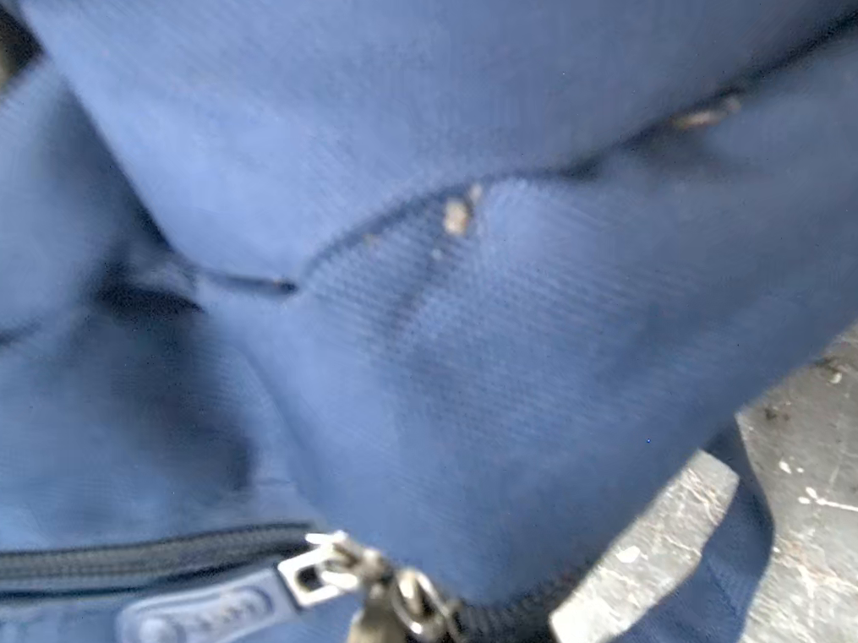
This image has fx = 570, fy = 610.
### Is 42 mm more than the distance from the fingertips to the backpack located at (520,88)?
No.

